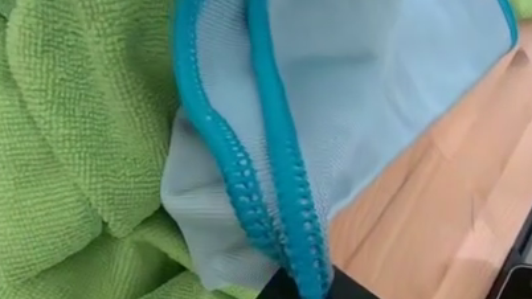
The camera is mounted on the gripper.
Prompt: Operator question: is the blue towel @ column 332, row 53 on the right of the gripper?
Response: yes

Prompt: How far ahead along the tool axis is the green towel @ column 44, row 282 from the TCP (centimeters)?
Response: 3.9 centimeters or so.

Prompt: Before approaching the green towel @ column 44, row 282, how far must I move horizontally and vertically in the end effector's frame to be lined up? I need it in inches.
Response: Shift 3.6 inches to the left and 0.9 inches down.

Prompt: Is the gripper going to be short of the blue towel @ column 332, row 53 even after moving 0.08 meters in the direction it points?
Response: no

